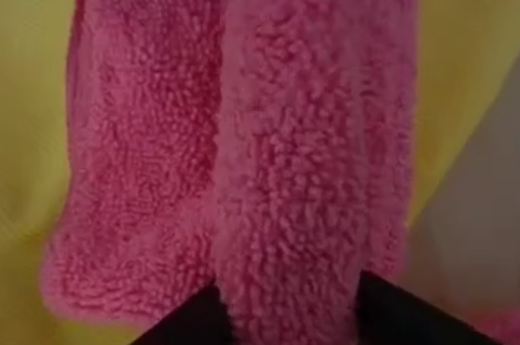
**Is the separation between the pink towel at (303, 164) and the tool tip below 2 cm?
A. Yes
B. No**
B.

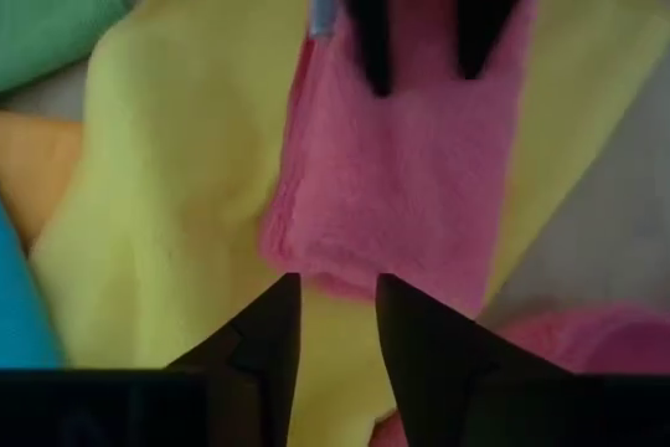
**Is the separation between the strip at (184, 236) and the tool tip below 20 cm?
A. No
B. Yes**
B.

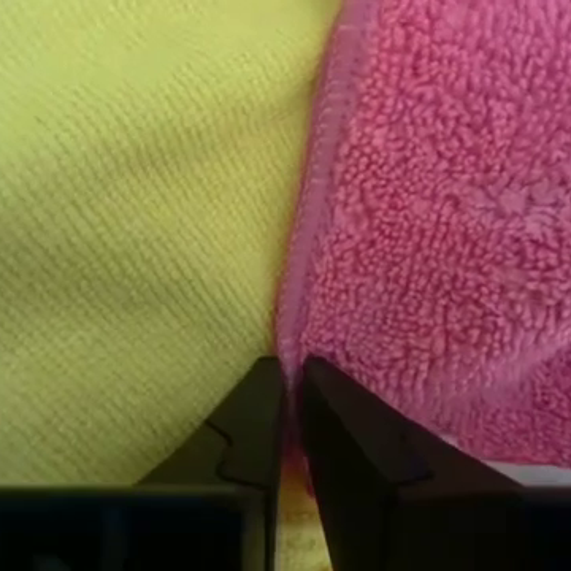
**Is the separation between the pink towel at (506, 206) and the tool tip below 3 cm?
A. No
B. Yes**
A.

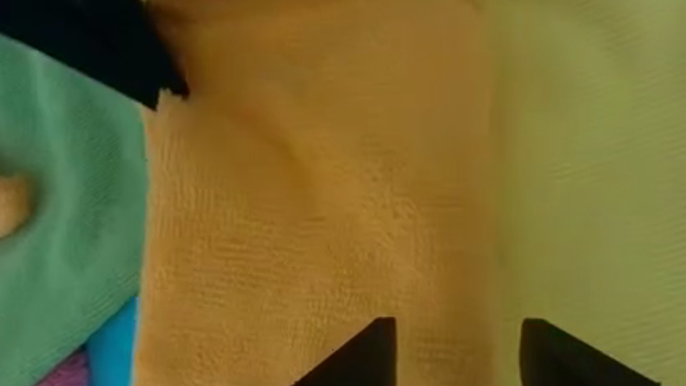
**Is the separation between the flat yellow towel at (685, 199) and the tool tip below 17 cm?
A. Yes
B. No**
A.

